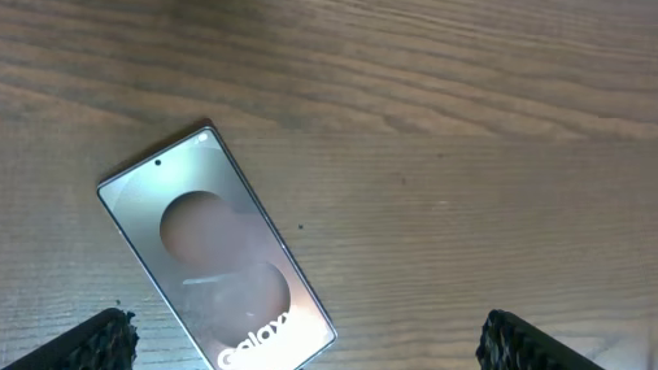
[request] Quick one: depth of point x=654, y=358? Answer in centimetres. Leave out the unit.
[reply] 41.0
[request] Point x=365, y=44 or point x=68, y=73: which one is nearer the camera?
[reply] point x=68, y=73
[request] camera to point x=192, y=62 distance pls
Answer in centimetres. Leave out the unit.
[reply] 26.8
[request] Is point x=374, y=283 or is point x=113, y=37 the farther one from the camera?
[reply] point x=374, y=283
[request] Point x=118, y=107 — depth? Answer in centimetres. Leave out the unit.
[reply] 25.0
